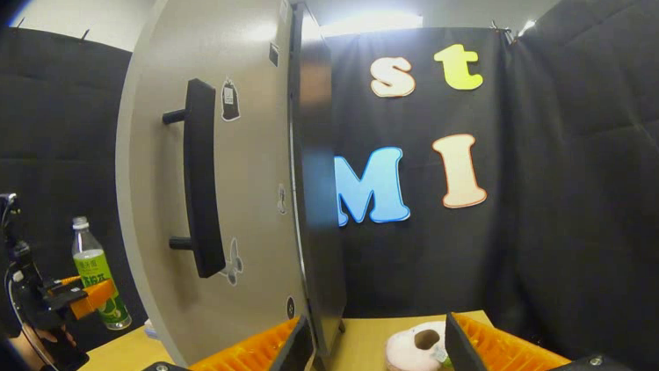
Can you tell how far the spot at pixel (414, 120) is from the camera in cm?
The spot at pixel (414, 120) lies at roughly 102.0 centimetres from the camera.
Depth to the open cabinet door near (225, 160), please. (in cm)
The z-distance from the camera to the open cabinet door near (225, 160) is 27.1 centimetres.
Length of the straight line joining the spot at pixel (222, 41) and the open cabinet door near (225, 160) in cm?
Measured in 3D, the distance from the spot at pixel (222, 41) to the open cabinet door near (225, 160) is 14.3 centimetres.
What is the range offset of the spot at pixel (222, 41) behind the spot at pixel (193, 181) in cm?
The camera's distance to the spot at pixel (222, 41) is greater than its distance to the spot at pixel (193, 181) by 8.0 centimetres.
How much is the distance from the spot at pixel (337, 90) to the spot at pixel (414, 120) in cm?
distance from the spot at pixel (337, 90) to the spot at pixel (414, 120) is roughly 34.6 centimetres
